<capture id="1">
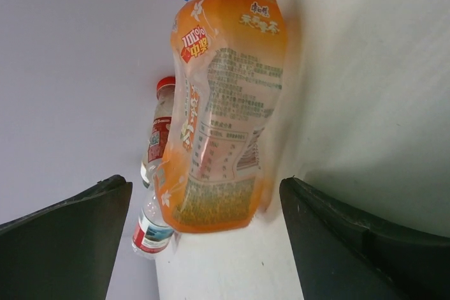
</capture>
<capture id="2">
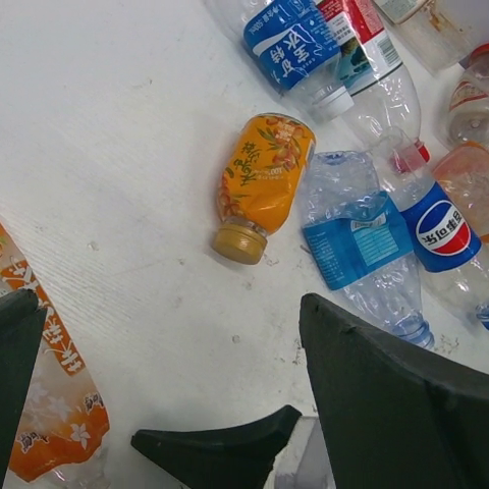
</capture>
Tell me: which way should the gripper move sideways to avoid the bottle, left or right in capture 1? Right
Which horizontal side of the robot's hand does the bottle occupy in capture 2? Right
